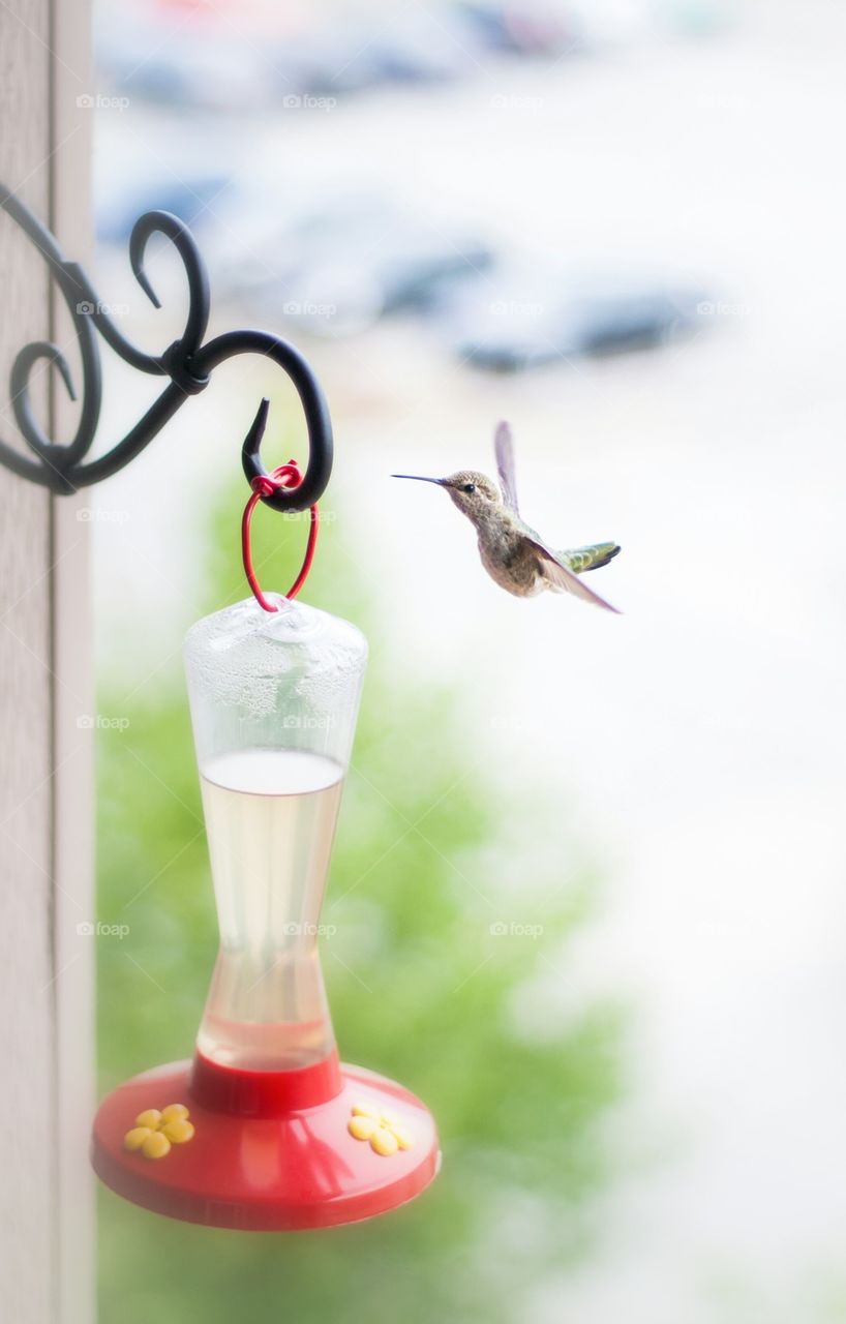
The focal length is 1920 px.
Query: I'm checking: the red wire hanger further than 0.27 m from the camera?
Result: yes
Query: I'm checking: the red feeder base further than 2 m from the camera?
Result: no
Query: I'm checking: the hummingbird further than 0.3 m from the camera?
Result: yes
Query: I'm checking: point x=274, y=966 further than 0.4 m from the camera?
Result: yes
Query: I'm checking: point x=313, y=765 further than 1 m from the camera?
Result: no
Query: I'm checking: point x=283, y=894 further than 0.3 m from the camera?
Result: yes
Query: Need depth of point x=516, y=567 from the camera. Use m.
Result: 0.75
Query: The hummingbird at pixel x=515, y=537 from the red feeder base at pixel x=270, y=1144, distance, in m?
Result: 0.25
